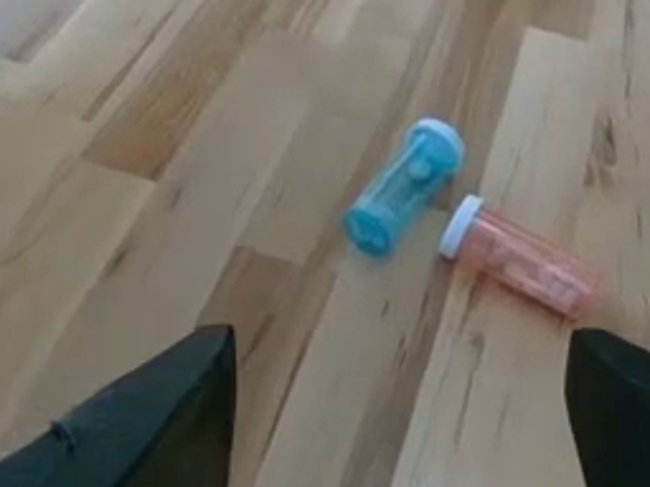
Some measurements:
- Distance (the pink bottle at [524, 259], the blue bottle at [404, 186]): 5.8 centimetres
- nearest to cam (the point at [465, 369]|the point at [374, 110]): the point at [465, 369]
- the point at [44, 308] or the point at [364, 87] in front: the point at [44, 308]
